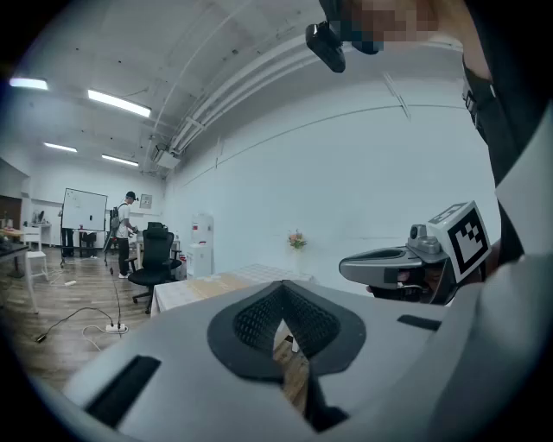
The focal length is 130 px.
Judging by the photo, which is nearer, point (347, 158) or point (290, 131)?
point (347, 158)

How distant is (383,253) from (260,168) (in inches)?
56.11

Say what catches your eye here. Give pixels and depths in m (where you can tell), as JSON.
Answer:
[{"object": "table", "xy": [225, 283], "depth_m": 0.757}, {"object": "person", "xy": [127, 225]}]

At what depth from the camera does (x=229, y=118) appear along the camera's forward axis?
199.7 centimetres

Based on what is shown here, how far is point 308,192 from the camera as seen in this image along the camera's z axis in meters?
1.070

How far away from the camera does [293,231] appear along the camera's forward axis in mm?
1045

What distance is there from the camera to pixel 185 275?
74.00 inches

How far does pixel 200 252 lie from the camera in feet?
5.312

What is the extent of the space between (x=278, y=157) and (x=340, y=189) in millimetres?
713

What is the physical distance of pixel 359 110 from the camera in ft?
2.813

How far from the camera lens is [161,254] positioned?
1.500 m

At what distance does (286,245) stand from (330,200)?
1.734 feet

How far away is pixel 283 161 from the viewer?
1.236m

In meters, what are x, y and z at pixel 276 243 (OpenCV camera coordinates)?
(-0.013, 0.232, 1.189)

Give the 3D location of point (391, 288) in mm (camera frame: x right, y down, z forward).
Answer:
(130, 80, 109)

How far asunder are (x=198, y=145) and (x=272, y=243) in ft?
10.108

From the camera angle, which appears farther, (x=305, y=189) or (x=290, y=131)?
(x=290, y=131)

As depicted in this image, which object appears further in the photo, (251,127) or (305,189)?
(251,127)
